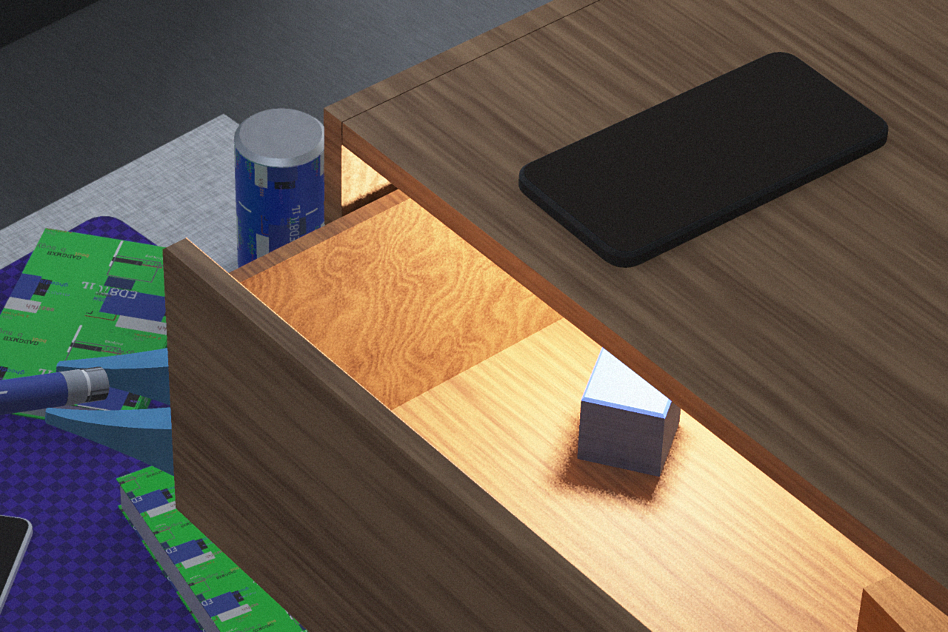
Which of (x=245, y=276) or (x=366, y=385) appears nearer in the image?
(x=245, y=276)

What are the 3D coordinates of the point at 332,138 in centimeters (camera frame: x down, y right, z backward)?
(-7.5, -6.0, -132.9)

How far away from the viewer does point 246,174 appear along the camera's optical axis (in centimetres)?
219.9

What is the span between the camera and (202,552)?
202.4 centimetres

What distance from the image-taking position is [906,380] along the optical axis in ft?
3.950

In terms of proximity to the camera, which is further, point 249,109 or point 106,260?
point 249,109

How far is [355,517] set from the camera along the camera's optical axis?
1.240 metres

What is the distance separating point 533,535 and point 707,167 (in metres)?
0.208

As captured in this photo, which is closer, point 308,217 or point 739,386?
point 739,386

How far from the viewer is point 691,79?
53.06 inches

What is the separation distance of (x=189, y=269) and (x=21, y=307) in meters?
0.970

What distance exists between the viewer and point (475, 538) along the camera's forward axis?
1.170 m

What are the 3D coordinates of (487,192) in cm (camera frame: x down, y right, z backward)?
(-5.1, 0.6, -128.5)

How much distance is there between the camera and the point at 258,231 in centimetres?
222.5

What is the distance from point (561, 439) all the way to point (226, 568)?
645 mm

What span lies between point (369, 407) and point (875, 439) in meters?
0.193

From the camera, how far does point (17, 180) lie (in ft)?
11.084

